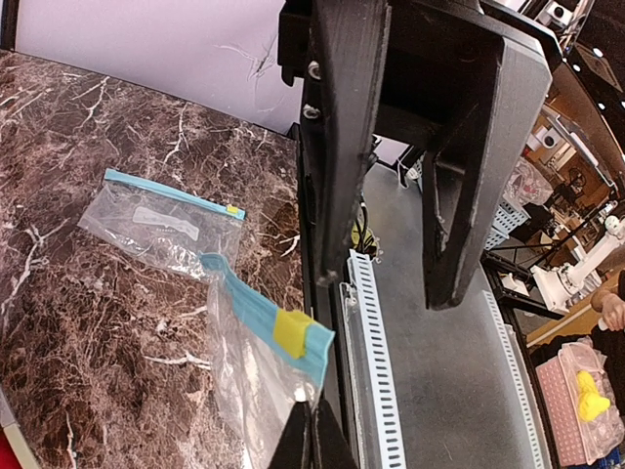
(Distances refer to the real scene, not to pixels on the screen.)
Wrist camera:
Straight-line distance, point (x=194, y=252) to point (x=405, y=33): 35.1 cm.
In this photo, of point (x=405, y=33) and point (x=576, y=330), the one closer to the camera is point (x=405, y=33).
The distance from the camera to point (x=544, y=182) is 64.0 cm.
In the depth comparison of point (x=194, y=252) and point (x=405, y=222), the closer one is point (x=194, y=252).
